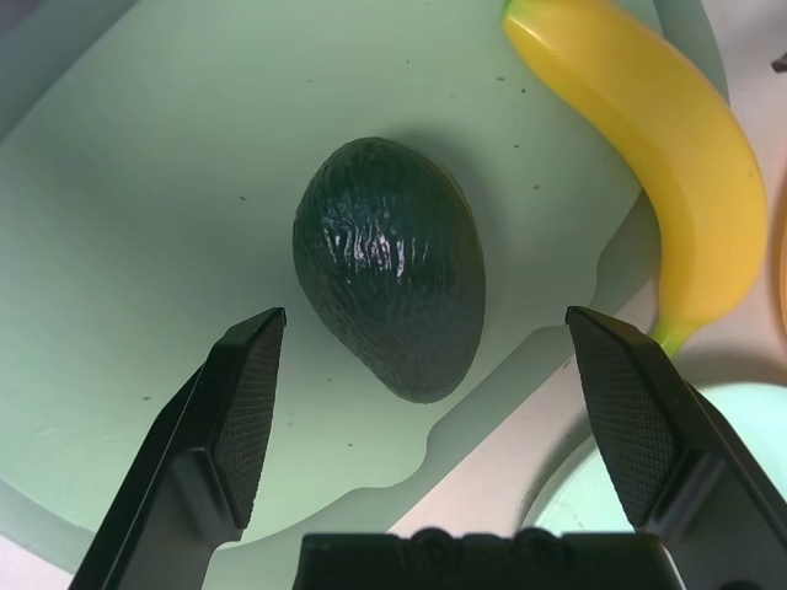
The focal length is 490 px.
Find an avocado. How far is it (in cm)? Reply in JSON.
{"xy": [390, 283], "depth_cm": 14.1}
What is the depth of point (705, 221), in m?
0.18
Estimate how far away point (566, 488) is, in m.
0.21
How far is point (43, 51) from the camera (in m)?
0.15
